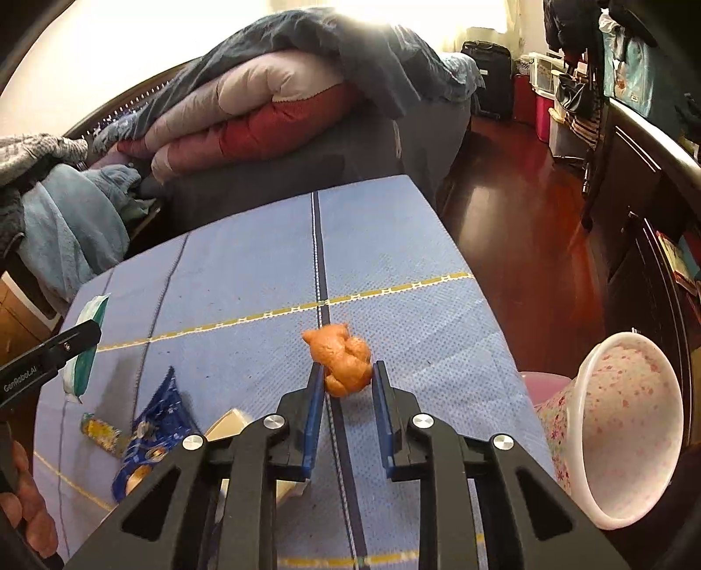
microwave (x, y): no microwave visible
depth at the blue foil wrapper: 11 cm
tan box position in the image: column 228, row 425
